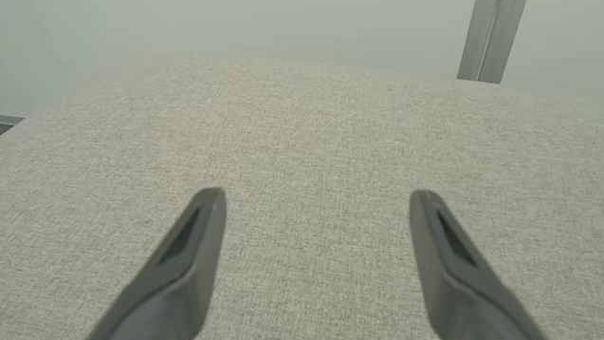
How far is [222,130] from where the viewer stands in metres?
0.35

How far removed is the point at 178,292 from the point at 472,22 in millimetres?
745

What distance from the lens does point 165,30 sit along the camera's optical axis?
0.81 m

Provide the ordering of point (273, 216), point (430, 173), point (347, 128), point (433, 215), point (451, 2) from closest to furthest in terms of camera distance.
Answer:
point (433, 215) < point (273, 216) < point (430, 173) < point (347, 128) < point (451, 2)

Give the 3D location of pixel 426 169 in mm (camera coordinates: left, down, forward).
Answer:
(-85, -1, 313)

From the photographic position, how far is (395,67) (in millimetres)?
773

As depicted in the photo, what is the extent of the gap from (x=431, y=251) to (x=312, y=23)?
715 millimetres

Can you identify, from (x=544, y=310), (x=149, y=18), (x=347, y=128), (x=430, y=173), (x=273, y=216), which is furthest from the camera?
(x=149, y=18)

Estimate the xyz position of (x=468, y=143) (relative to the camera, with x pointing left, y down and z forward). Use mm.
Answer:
(-125, -20, 344)

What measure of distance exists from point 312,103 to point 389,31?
40.8 centimetres

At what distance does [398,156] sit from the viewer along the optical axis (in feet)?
1.07

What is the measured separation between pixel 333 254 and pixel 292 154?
0.10m

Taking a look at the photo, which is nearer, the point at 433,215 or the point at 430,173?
the point at 433,215

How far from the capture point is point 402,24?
73.5 centimetres

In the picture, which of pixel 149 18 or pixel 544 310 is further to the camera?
pixel 149 18

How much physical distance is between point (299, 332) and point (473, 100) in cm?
29.7

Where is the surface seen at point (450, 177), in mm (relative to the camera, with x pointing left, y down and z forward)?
(-99, 4, 307)

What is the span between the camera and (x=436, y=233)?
0.09 metres

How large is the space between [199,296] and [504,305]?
53 mm

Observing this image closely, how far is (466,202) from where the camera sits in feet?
0.94

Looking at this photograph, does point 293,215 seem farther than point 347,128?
No

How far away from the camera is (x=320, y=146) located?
1.088 ft

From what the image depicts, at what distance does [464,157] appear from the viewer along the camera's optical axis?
0.33 metres
